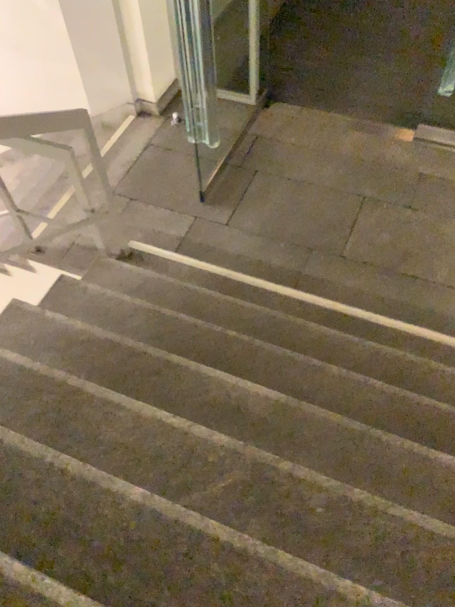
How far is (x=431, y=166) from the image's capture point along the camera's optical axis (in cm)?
364

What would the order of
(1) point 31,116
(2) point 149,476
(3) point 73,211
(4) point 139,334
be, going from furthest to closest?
1. (3) point 73,211
2. (4) point 139,334
3. (1) point 31,116
4. (2) point 149,476

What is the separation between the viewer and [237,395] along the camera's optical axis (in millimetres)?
1961

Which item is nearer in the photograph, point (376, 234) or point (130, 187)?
point (376, 234)

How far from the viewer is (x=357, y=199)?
346cm

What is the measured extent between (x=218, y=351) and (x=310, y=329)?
56 cm

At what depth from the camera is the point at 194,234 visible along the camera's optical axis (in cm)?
330

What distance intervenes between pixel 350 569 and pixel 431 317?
5.77ft

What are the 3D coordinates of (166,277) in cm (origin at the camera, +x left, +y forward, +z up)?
(34, 284, 11)

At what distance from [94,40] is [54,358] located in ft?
8.76

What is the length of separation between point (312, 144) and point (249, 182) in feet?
2.09

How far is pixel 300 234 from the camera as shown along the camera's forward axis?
3287 mm

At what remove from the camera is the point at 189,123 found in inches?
140

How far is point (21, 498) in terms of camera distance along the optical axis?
1.42 metres

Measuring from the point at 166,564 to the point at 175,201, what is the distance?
8.49ft

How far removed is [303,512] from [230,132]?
3.09m

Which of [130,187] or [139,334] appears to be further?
[130,187]

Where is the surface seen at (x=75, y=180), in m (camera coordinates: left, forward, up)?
(0.74, 2.50, 0.58)

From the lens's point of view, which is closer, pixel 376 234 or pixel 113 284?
pixel 113 284

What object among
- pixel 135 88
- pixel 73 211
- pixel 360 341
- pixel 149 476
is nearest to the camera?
pixel 149 476

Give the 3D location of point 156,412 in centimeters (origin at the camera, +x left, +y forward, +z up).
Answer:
(24, 173, -39)

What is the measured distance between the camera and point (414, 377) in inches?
91.0

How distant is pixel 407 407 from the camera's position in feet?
6.84
